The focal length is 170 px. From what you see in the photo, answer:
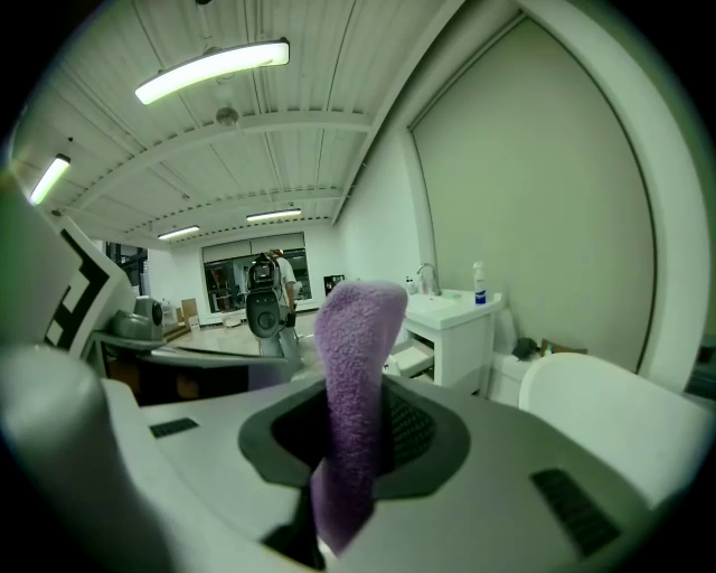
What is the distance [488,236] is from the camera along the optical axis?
3.172 feet

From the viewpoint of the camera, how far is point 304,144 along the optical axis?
5.978 feet

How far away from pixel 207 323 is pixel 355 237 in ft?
16.272

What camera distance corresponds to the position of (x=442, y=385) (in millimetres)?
731

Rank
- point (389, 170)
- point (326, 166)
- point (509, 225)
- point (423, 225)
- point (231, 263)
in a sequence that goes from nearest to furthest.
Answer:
point (509, 225)
point (423, 225)
point (389, 170)
point (326, 166)
point (231, 263)

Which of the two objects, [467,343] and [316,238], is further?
[316,238]

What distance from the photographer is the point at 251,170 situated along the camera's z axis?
6.784ft

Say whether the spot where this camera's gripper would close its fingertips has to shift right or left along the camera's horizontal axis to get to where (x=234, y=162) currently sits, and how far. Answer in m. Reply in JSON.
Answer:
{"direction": "left", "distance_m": 1.806}

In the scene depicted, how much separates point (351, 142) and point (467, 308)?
99.42 inches

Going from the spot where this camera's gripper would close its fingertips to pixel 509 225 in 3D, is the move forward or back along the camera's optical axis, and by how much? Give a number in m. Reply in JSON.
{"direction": "forward", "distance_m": 0.697}

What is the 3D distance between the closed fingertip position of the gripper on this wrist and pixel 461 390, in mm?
1059

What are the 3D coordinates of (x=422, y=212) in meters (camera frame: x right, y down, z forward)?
(0.588, -0.732, 1.468)

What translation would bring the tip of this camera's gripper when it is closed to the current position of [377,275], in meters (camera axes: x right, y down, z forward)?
(0.264, -0.252, 2.375)

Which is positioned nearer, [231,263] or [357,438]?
[357,438]

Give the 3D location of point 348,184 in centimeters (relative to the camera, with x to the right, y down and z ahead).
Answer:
(-21.2, -190.6, 277.1)

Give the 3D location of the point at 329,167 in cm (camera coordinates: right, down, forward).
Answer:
(-51.4, -204.7, 245.5)

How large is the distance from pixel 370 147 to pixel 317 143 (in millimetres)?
765

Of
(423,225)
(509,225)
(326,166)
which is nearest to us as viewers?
(509,225)

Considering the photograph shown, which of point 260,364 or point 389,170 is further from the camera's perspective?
point 389,170

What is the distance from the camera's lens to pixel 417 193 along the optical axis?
1.451 m

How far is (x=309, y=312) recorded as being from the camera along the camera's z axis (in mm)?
4637

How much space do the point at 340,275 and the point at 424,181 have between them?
11.768ft

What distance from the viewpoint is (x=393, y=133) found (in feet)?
4.796

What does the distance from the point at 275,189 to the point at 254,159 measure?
961mm

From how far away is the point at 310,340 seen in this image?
2653 mm

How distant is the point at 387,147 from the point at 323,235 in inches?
129.29

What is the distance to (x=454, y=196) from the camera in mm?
1160
